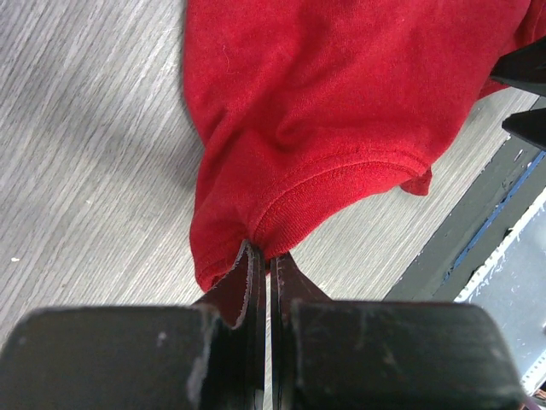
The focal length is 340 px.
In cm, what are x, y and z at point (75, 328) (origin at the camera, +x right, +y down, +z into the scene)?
(-1.9, 1.2, 3.2)

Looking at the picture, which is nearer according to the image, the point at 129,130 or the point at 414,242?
the point at 129,130

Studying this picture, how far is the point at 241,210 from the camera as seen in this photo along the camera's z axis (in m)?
0.14

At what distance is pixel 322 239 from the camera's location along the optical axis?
0.872ft

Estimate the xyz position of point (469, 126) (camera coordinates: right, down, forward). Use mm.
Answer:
(168, -68, 285)

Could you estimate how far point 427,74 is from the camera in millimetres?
203

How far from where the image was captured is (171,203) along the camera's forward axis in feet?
0.67

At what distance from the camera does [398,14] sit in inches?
7.44

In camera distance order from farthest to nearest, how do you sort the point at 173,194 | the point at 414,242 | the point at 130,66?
the point at 414,242, the point at 173,194, the point at 130,66

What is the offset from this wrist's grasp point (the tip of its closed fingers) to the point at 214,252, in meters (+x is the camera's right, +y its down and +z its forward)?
(-0.024, 0.003, 0.006)

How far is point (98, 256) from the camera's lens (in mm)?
197

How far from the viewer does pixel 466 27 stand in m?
0.21

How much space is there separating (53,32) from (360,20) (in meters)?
0.15

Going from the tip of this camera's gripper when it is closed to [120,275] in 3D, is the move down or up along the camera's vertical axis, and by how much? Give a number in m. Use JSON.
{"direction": "down", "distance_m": 0.025}

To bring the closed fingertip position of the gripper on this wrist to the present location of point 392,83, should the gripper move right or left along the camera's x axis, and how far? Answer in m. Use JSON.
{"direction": "right", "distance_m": 0.073}

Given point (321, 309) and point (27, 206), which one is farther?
point (27, 206)

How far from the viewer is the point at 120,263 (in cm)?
20.5

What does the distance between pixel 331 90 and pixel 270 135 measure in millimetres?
42

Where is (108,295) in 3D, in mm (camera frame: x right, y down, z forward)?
(-104, 55, 209)

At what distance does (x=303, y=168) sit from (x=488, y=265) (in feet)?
1.15

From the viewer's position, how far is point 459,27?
0.21 m

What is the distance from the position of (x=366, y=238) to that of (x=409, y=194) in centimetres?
5.4

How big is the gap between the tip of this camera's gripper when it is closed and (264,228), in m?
0.02

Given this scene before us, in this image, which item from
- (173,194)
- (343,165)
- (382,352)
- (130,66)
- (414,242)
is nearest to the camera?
(382,352)

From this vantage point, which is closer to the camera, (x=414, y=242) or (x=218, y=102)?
(x=218, y=102)

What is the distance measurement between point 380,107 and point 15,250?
21.5cm

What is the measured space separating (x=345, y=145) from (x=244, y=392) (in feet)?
0.37
